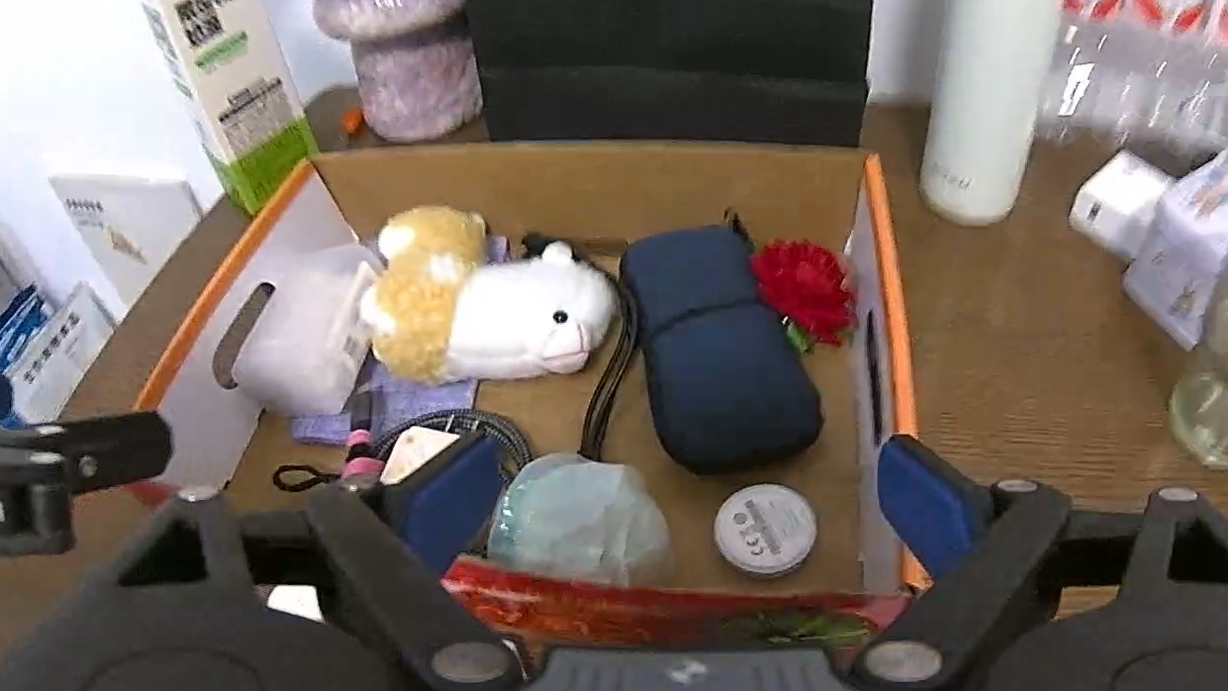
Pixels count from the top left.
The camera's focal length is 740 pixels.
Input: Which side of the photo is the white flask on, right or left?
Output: Right
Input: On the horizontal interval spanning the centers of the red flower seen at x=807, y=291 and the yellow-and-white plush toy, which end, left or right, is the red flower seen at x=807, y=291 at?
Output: Right
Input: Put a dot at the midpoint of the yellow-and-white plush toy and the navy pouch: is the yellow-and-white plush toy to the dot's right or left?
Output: Left
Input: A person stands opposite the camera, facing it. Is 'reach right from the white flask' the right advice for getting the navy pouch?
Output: Yes
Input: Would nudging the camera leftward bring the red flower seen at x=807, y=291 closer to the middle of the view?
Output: No
